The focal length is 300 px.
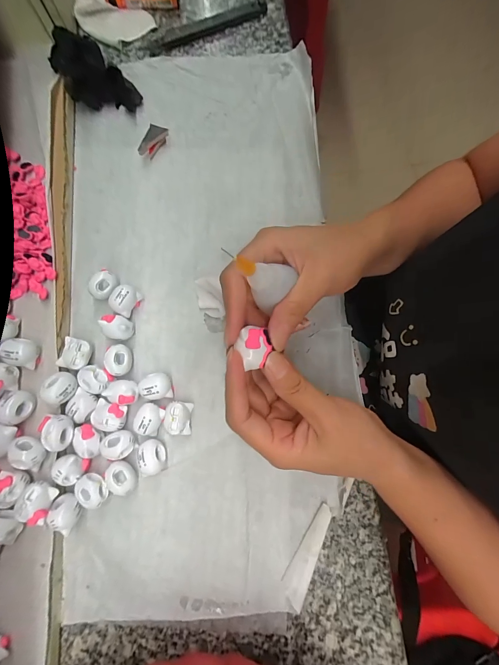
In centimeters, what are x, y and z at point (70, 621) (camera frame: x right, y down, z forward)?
(-12.9, 20.7, 21.6)

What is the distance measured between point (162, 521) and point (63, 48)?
0.433 meters

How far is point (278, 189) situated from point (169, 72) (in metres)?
0.171

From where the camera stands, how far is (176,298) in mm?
267

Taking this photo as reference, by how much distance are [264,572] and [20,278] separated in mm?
300

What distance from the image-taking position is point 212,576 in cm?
22.3

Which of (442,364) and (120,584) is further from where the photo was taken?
(120,584)

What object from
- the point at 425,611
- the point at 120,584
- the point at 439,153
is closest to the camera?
the point at 120,584

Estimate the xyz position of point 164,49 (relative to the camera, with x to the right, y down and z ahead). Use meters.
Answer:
(-0.091, -0.302, 0.322)

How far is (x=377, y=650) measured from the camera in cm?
22.0

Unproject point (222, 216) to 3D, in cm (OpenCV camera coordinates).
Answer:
(-2.5, -10.9, 28.2)

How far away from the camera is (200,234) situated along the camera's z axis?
0.275 m

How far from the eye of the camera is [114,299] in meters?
0.247

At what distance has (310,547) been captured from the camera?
0.225m

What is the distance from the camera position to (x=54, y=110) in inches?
11.20

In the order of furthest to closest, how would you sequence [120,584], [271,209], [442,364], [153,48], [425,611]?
[425,611] → [153,48] → [271,209] → [120,584] → [442,364]

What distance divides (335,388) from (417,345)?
0.233 feet

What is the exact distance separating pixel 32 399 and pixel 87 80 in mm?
303

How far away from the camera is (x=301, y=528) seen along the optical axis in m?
0.233

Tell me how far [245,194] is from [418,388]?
0.739 ft

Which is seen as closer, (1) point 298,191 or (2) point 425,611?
(1) point 298,191

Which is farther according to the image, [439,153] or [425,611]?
[425,611]

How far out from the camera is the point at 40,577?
0.694 feet
